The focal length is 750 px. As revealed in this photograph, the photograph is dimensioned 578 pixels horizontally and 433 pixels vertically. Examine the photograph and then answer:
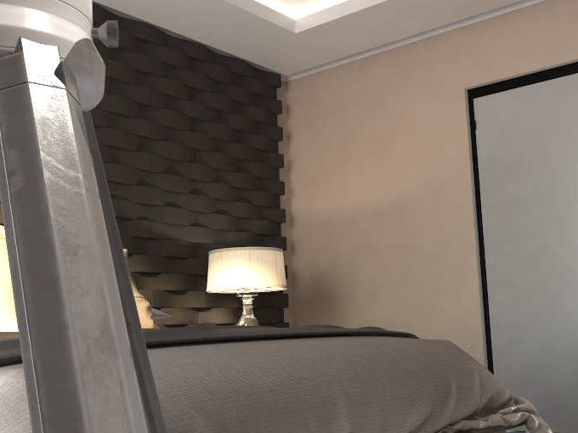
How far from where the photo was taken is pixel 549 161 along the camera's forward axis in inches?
168

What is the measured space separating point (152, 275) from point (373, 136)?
69.3 inches

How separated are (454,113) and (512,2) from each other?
29.2 inches

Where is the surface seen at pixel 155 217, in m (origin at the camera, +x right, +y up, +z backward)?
(-0.77, -0.01, -4.45)

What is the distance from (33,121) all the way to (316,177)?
198 inches

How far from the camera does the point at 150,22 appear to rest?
4.56m

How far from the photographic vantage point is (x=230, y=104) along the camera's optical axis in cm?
504

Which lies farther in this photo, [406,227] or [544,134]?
[406,227]

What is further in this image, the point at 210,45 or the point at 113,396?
the point at 210,45

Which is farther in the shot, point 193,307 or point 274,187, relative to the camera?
point 274,187

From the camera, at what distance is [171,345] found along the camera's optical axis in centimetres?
193

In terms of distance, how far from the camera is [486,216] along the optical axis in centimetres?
450

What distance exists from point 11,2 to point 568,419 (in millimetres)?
4229

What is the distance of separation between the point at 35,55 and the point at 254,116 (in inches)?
192

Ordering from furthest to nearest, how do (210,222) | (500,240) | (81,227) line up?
1. (210,222)
2. (500,240)
3. (81,227)

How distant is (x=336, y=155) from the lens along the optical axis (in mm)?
5261

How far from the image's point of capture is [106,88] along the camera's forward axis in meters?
4.28

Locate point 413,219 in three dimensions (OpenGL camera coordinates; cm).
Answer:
(81, -2, -478)

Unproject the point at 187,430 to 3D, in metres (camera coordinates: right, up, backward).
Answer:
(-0.21, -0.44, -1.56)

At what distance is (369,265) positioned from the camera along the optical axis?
196 inches

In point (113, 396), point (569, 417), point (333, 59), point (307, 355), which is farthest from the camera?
point (333, 59)

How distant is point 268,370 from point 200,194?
2.98 meters

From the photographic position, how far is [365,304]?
16.3 ft
